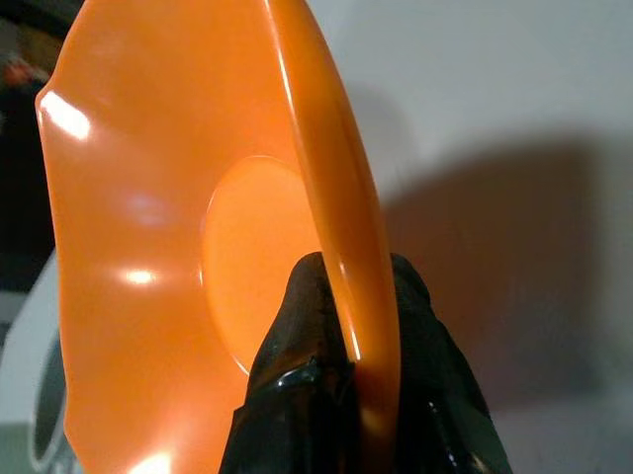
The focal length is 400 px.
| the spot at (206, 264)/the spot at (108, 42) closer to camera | the spot at (108, 42) |
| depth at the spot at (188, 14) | 0.117 m |
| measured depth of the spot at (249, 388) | 0.065 m |
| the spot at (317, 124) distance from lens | 0.058 m |
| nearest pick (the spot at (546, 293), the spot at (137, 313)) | the spot at (546, 293) |
